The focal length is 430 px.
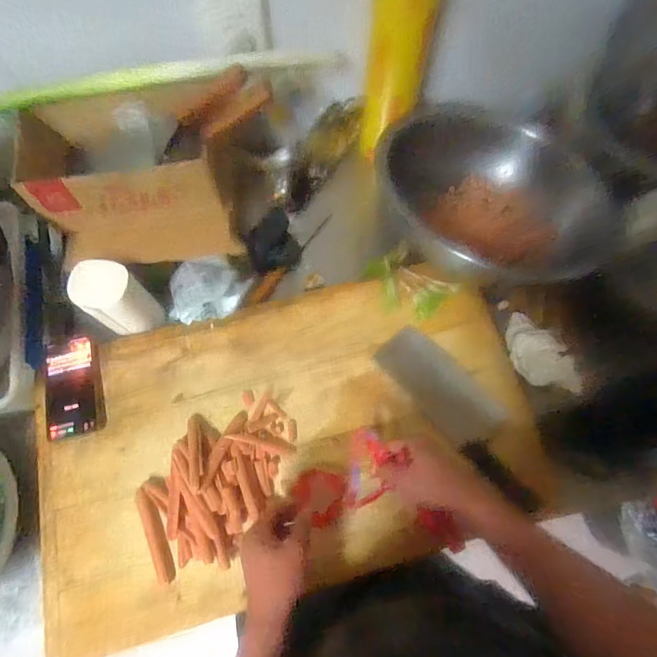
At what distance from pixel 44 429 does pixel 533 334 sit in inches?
31.20

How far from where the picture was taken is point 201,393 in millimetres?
690

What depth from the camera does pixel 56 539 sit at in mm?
606

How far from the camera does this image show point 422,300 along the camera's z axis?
742 millimetres

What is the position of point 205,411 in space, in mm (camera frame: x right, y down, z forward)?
(-195, 132, 680)

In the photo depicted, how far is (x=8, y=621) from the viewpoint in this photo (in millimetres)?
638

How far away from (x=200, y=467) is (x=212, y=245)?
0.35m

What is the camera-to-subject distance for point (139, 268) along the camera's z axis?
74.0cm

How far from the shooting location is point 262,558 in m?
0.47

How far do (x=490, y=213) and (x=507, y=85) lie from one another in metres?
0.43

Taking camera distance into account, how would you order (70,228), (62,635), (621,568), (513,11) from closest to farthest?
(62,635) → (70,228) → (513,11) → (621,568)

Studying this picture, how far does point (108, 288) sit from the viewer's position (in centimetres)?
62.3

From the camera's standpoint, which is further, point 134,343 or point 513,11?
point 513,11

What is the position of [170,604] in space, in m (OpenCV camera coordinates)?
(-0.212, 0.371, 0.579)

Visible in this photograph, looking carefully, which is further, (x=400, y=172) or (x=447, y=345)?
(x=400, y=172)

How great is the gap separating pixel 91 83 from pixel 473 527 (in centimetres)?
82.1

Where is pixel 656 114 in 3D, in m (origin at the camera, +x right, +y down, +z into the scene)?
(0.590, -0.385, 0.773)

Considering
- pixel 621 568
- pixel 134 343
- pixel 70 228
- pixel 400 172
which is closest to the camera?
pixel 70 228

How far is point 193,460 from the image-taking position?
61.4cm

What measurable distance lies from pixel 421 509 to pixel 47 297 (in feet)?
2.31

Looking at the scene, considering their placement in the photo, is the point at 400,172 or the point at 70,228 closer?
the point at 70,228

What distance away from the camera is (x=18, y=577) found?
636mm

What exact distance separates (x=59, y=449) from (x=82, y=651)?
26.5cm
